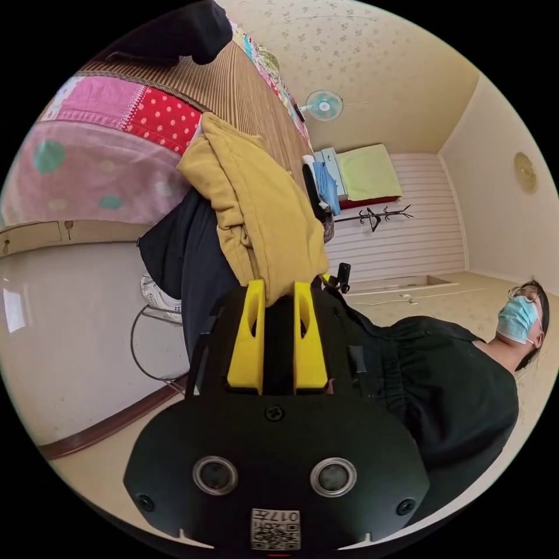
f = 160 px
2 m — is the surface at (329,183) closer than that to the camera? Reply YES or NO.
YES.
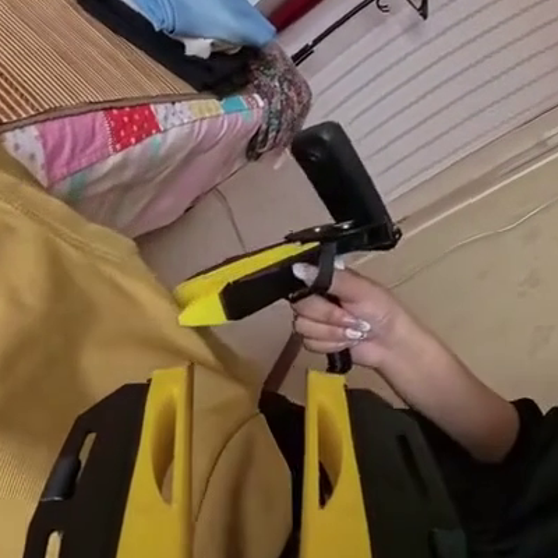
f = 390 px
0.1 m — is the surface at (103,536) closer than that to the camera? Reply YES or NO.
YES.
